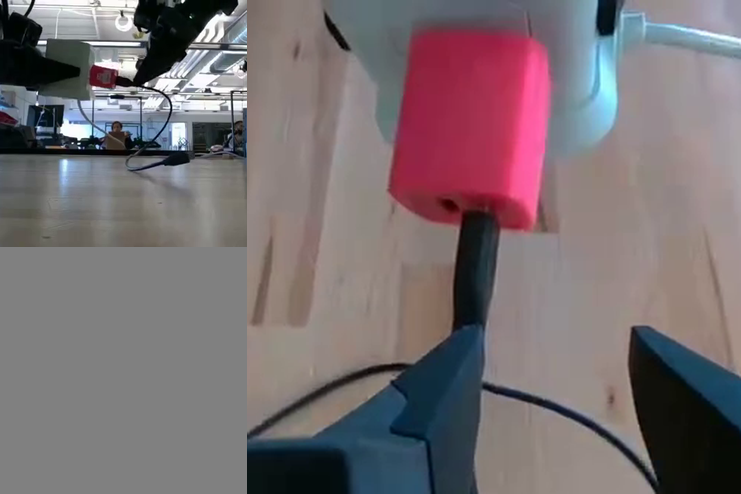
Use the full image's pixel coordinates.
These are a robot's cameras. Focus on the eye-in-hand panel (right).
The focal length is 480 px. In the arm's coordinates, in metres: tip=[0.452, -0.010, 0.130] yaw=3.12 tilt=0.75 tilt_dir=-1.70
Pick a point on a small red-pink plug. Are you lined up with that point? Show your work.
Small red-pink plug: pixel (470, 125)
Going straight down, the gripper lands at: (517, 409)
Error right in the picture: about -0.024 m
Error up in the picture: about 0.044 m
Picture right, in the arm's axes = (cos(yaw), sin(yaw)) = (cos(3.12), sin(3.12)) = (-1.000, 0.022)
Picture up, in the arm's axes = (-sin(yaw), cos(yaw)) = (-0.022, -1.000)
Move = error right * picture right + error up * picture up = -0.024 * (-1.000, 0.022) + 0.044 * (-0.022, -1.000) = (0.023, -0.045) m
Target = tip + move = (0.452, -0.010) + (0.023, -0.045) = (0.475, -0.055) m
Distance to move = sqrt(0.023^2 + (-0.045)^2) = 0.051 m
Lined up (within 0.02 m)? 0.051 >= 0.02, so no
